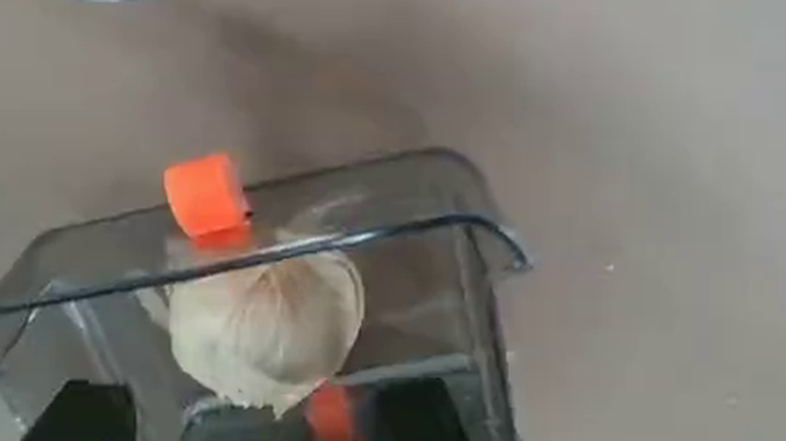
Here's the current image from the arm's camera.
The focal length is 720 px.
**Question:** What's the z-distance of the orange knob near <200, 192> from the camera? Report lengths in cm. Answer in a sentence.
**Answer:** The depth is 16.3 cm.

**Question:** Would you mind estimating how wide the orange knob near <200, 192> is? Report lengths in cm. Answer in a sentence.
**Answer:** I'd put it at 1.7 cm.

